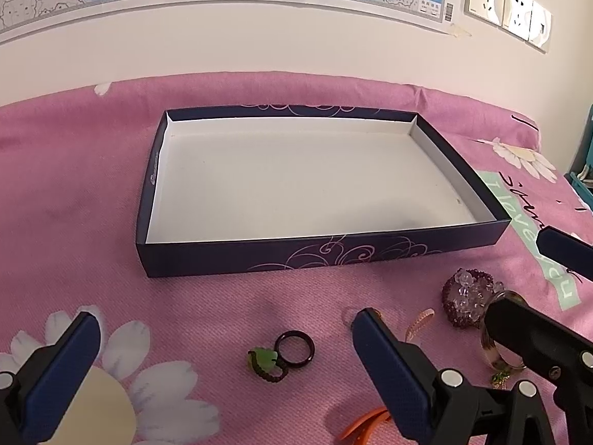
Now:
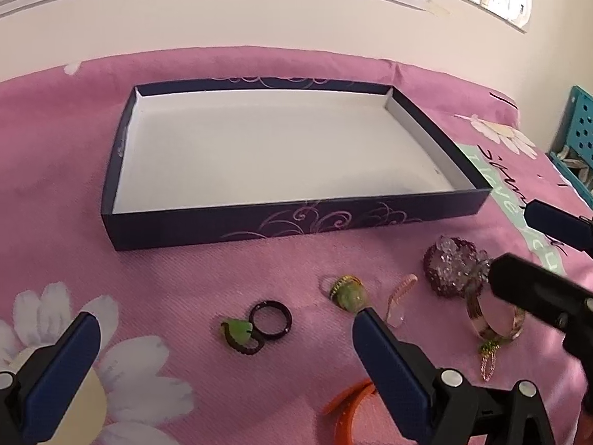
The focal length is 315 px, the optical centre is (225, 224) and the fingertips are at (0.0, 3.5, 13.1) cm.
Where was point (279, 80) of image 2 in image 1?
[307, 108]
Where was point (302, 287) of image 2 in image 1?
[326, 318]
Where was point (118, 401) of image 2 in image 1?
[148, 420]
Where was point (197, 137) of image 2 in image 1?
[227, 165]
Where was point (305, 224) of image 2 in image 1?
[330, 256]
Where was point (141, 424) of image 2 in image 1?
[169, 442]
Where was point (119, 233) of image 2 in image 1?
[152, 261]
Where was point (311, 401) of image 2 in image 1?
[329, 426]
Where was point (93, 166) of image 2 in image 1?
[125, 191]
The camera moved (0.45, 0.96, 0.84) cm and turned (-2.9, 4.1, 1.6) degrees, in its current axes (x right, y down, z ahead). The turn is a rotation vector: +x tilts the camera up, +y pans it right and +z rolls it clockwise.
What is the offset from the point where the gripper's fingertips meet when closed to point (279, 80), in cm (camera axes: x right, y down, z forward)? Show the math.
Same point in image 1: (307, 108)
Lens distortion: too large to triangulate
Depth by eye: about 30.2 cm
Right of the camera: about 5.7 cm
Down from the camera: about -15.0 cm
From the fingertips = (right, down, depth) - fingertips = (5.7, -15.0, 30.2) - (0.0, 3.5, 13.1) = (5.7, -18.5, 17.1) cm
If I closed now, would that point be between the fingertips? no
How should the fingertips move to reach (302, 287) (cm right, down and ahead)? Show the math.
Same point in image 1: (326, 318)
Lens distortion: too large to triangulate
Depth by eye: about 17.1 cm
Right of the camera = (x - centre x) * depth / focal length = (302 - 225) * 17.1 / 315 = 4.2 cm
Down from the camera = (y - centre y) * depth / focal length = (287 - 224) * 17.1 / 315 = 3.4 cm
From the fingertips = (right, down, depth) - fingertips = (4.2, 3.4, 17.1) - (0.0, 3.5, 13.1) = (4.2, -0.1, 4.0) cm
If I closed now, would that point be between the fingertips? no
